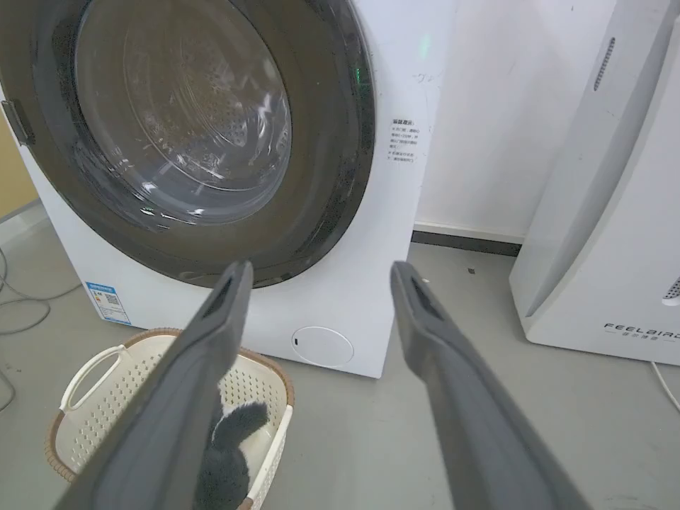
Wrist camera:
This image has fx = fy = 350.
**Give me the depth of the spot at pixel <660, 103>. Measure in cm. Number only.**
45.6

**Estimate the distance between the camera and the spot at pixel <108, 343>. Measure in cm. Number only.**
71.0

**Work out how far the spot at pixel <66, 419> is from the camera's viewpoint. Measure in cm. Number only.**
43.7

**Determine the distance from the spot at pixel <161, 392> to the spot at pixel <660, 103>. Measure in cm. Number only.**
63.2

